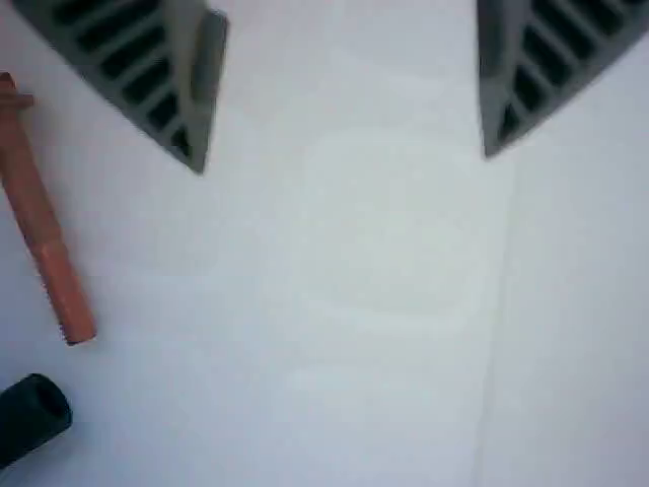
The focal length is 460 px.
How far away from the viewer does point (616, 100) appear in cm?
27.8

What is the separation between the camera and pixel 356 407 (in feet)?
0.898

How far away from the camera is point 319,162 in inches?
11.32

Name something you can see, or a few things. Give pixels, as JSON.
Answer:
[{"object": "loose bolt", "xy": [41, 232]}]

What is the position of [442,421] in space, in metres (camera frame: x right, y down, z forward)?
(0.070, 0.104, 0.270)

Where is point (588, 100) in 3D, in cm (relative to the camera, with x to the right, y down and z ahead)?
(16.1, -8.6, 27.9)

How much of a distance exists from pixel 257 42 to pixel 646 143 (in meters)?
0.246

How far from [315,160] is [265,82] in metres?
0.060

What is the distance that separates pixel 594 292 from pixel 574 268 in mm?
18

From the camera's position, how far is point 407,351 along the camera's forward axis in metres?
0.275

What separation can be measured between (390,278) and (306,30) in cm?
16.5

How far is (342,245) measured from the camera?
0.284m

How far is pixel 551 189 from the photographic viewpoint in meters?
0.277

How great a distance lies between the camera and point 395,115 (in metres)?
0.287

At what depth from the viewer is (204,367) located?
0.282m
